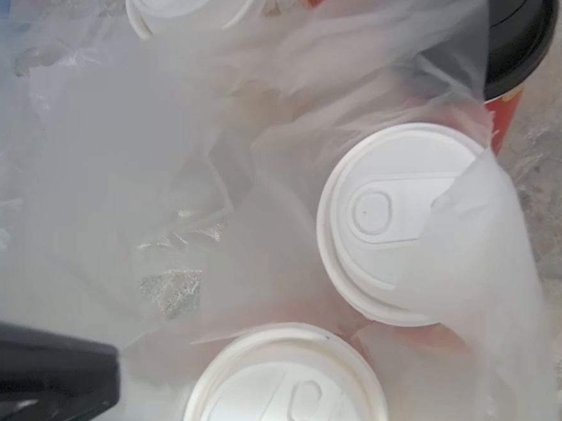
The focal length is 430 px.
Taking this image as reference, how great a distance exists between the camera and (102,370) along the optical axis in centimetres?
13.4

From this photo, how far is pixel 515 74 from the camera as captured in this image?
0.651 ft

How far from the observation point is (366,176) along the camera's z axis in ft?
0.64

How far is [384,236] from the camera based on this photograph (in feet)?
0.59

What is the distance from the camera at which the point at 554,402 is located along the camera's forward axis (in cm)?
27.3

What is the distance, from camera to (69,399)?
131 millimetres

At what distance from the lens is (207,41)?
0.906ft

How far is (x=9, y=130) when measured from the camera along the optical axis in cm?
57.1
